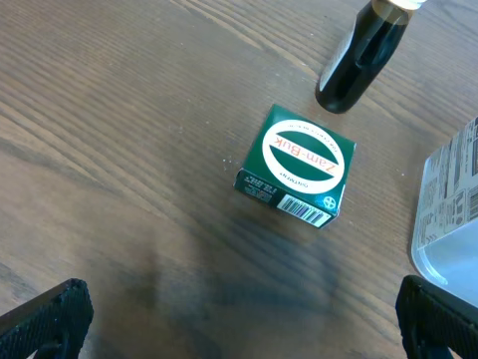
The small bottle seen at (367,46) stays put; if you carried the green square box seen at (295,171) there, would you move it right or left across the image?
right

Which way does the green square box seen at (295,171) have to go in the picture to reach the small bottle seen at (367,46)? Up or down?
up

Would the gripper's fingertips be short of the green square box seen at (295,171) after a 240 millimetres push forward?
no

